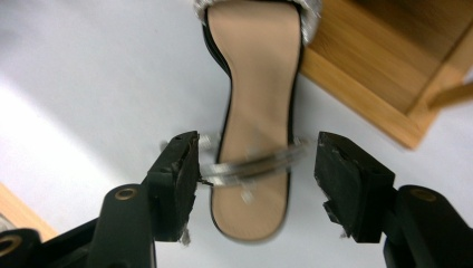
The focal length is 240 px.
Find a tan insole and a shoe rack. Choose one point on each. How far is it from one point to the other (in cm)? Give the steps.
Tan insole: pixel (254, 27), depth ≈ 17.1 cm
Shoe rack: pixel (388, 56), depth ≈ 21.3 cm
Gap across the image ≈ 12.2 cm
Depth gap = 21.3 - 17.1 = 4.2 cm
Total distance = √(gap across the image² + depth gap²) = √(12.2² + 4.2²) = 12.9 cm
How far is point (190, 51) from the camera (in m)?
0.227
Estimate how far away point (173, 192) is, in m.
0.071
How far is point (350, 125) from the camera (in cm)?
21.2
